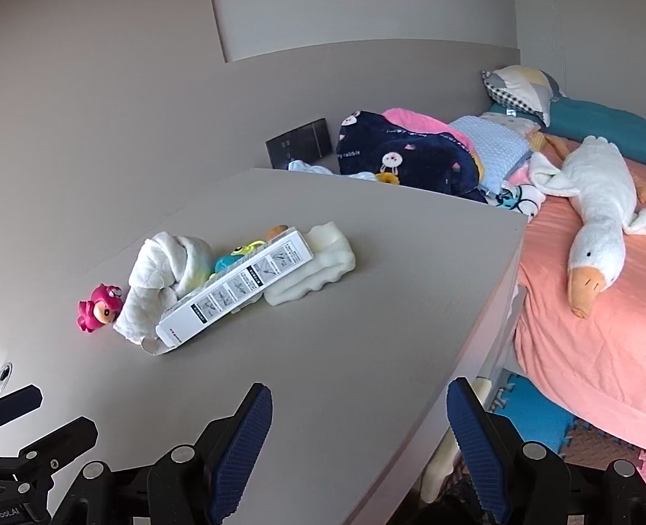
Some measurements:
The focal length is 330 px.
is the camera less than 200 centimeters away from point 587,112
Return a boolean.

True

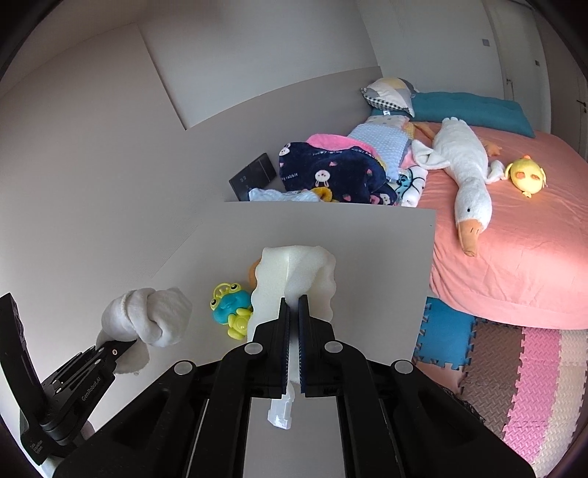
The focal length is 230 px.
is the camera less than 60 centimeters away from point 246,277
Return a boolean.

True

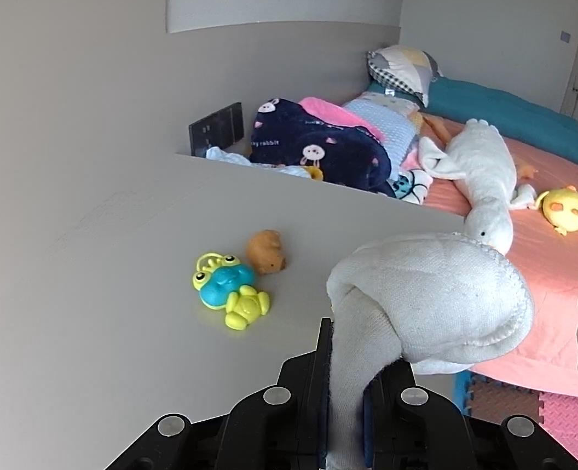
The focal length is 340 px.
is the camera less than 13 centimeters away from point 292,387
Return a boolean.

True

